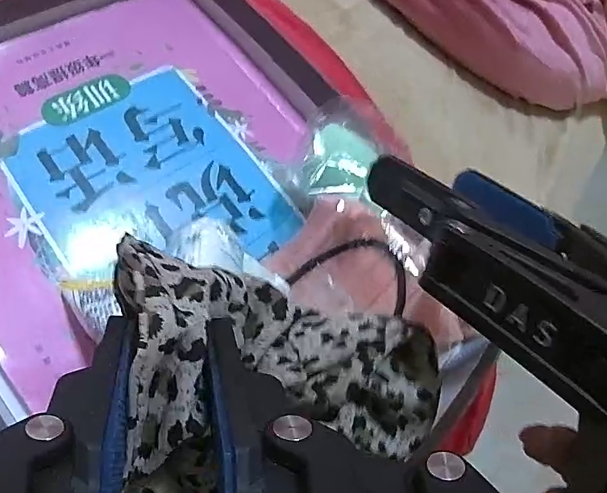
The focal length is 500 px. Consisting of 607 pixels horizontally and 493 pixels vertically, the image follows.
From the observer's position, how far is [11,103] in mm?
207

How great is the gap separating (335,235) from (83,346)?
0.370 feet

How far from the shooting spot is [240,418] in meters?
0.085

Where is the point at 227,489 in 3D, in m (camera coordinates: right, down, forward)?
(-0.010, 0.038, 0.070)

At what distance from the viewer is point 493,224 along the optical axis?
144 millimetres

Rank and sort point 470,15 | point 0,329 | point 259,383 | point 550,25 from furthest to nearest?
point 550,25 > point 470,15 > point 0,329 > point 259,383

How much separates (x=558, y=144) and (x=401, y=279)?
351 mm

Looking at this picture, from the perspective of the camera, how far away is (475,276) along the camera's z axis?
12.2cm

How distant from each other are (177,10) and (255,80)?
0.068m

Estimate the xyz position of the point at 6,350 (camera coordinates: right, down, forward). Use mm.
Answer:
(-116, 45, 171)

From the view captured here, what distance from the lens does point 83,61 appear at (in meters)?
0.235

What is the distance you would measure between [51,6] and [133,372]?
0.229 meters

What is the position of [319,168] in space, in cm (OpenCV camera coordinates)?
(0.8, -3.5, 22.6)

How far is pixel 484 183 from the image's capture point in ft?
0.720

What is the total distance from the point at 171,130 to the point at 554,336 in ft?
0.669

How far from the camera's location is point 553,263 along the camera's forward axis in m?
0.129

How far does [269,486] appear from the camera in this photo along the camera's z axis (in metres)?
0.071

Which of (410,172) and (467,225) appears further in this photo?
(410,172)

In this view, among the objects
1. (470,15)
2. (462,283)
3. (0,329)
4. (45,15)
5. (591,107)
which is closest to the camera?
(462,283)

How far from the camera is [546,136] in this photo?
0.441 meters

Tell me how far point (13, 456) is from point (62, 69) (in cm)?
22.3

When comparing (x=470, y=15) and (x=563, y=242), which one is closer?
(x=563, y=242)

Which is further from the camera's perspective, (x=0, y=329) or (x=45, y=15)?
(x=45, y=15)
